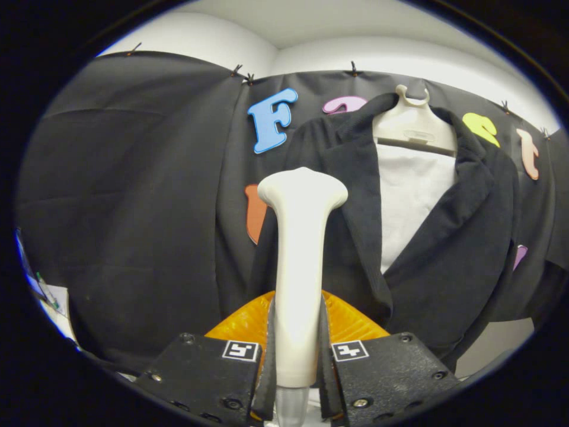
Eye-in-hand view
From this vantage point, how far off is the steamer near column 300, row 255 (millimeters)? 126 millimeters
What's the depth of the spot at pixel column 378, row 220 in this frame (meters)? 0.21 meters
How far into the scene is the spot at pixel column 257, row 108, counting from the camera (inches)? 33 inches
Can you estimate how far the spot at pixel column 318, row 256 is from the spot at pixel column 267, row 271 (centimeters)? 21 centimeters
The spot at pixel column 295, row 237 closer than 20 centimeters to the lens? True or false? true
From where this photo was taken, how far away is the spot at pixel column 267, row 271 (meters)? 0.32 meters
